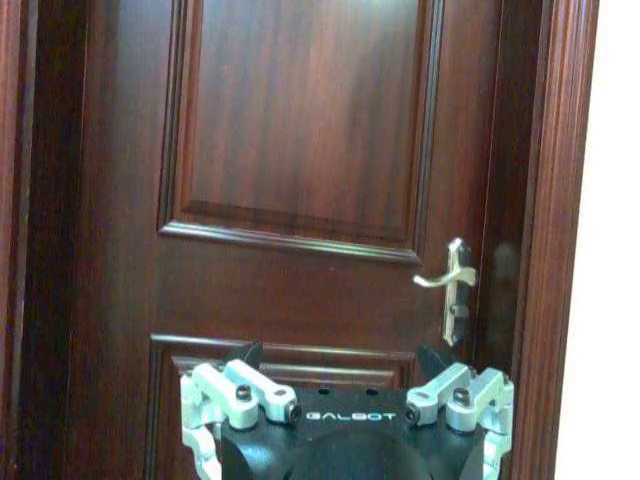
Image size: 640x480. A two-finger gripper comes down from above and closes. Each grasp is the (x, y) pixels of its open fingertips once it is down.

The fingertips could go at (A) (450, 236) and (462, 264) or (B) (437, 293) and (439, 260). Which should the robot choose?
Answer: B

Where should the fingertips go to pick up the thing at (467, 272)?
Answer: [[436, 265], [436, 290]]

